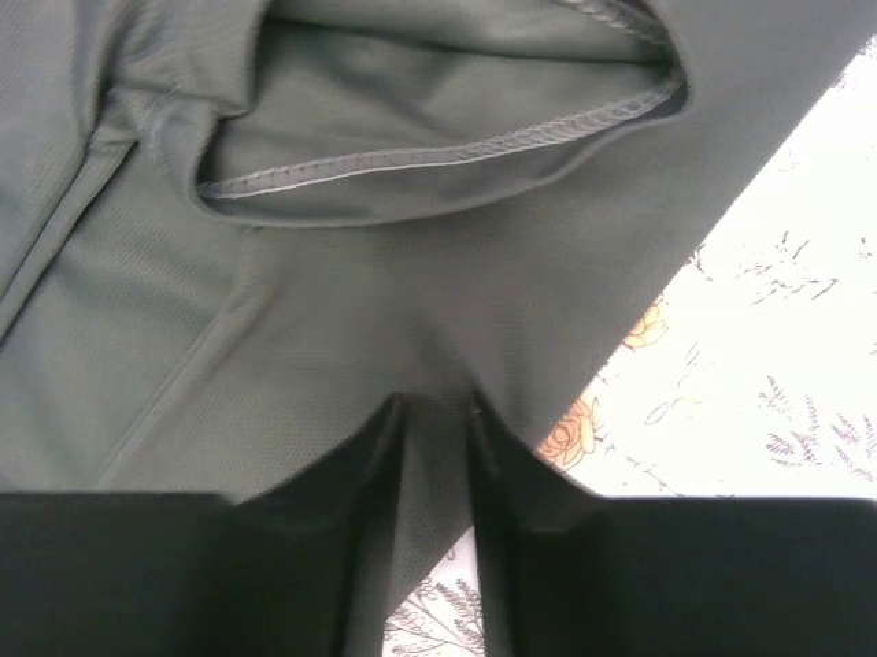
Only counting the approach direction, the grey cloth near (288, 212) is forward of the fingertip plane by 3 cm.
Compared with the jaws, the grey cloth near (288, 212) is off to the left.
